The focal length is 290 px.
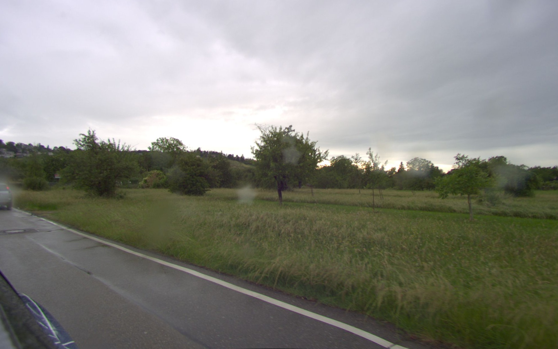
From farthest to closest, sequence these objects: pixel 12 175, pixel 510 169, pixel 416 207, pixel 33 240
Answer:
pixel 12 175, pixel 510 169, pixel 416 207, pixel 33 240

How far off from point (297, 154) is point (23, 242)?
16.2m

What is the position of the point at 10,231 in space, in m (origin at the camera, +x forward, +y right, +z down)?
(9.82, -8.96, 1.92)

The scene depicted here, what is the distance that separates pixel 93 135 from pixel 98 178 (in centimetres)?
414

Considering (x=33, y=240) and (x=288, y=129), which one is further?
(x=288, y=129)

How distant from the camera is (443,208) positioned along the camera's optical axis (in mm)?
19600

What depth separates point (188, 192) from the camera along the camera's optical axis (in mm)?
29416

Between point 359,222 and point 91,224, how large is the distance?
29.8 feet

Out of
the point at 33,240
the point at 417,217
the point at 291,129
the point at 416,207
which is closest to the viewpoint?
the point at 33,240

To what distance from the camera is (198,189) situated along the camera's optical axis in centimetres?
2981

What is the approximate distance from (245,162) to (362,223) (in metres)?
12.7

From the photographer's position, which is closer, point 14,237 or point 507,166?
point 14,237

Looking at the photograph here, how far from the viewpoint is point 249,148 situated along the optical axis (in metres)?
22.0

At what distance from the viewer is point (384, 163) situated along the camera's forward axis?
16243mm

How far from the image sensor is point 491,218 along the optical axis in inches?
614

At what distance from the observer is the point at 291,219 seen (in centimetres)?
994

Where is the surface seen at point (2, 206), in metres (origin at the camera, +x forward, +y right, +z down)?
(16.28, -15.30, 1.82)

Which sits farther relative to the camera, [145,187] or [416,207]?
[145,187]

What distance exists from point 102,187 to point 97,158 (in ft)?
8.04

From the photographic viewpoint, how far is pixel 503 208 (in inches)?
745

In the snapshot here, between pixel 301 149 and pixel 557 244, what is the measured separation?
16236mm

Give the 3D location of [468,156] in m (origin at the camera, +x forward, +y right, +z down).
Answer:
(15.00, 10.05, -0.86)

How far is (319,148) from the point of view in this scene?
21997mm
